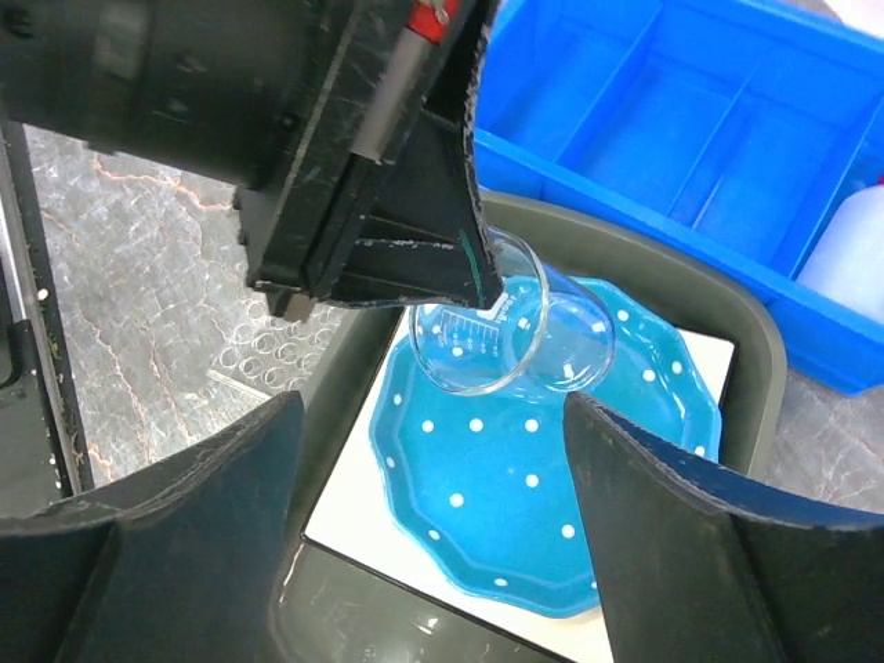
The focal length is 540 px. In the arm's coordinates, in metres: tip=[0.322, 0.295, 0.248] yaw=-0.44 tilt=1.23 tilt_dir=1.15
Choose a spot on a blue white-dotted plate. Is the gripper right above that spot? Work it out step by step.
Blue white-dotted plate: at (479, 489)
Where the gripper would land: (456, 475)
Gap right in the image ≈ 0.014 m
Gap up in the image ≈ -0.008 m
Image right, in the arm's axes = (cos(yaw), sin(yaw)) = (cos(-0.44), sin(-0.44)) = (0.905, -0.426)
Image up, in the arm's axes = (-sin(yaw), cos(yaw)) = (0.426, 0.905)
Move = gap right · image right + gap up · image up = 0.014 · (0.905, -0.426) + (-0.008) · (0.426, 0.905) = (0.009, -0.013) m
Goal = tip + move = (0.322, 0.295) + (0.009, -0.013) = (0.331, 0.282) m
Distance to move = √(0.009² + (-0.013)²) = 0.016 m
Lined up (within 0.02 m)? 0.016 < 0.02, so yes
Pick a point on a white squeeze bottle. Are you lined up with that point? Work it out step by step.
White squeeze bottle: at (846, 265)
Where the gripper would land: (456, 475)
Gap right in the image ≈ 0.246 m
Gap up in the image ≈ 0.120 m
Image right, in the arm's axes = (cos(yaw), sin(yaw)) = (cos(-0.44), sin(-0.44)) = (0.905, -0.426)
Image up, in the arm's axes = (-sin(yaw), cos(yaw)) = (0.426, 0.905)
Move = gap right · image right + gap up · image up = 0.246 · (0.905, -0.426) + 0.120 · (0.426, 0.905) = (0.274, 0.004) m
Goal = tip + move = (0.322, 0.295) + (0.274, 0.004) = (0.596, 0.299) m
Distance to move = √(0.274² + 0.004²) = 0.274 m
Lined up (within 0.02 m)? 0.274 ≥ 0.02, so no
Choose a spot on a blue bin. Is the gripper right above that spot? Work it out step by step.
Blue bin: at (658, 116)
Where the gripper would land: (456, 475)
Gap right in the image ≈ 0.169 m
Gap up in the image ≈ 0.284 m
Image right, in the arm's axes = (cos(yaw), sin(yaw)) = (cos(-0.44), sin(-0.44)) = (0.905, -0.426)
Image up, in the arm's axes = (-sin(yaw), cos(yaw)) = (0.426, 0.905)
Move = gap right · image right + gap up · image up = 0.169 · (0.905, -0.426) + 0.284 · (0.426, 0.905) = (0.274, 0.185) m
Goal = tip + move = (0.322, 0.295) + (0.274, 0.185) = (0.596, 0.480) m
Distance to move = √(0.274² + 0.185²) = 0.331 m
Lined up (within 0.02 m)? 0.331 ≥ 0.02, so no
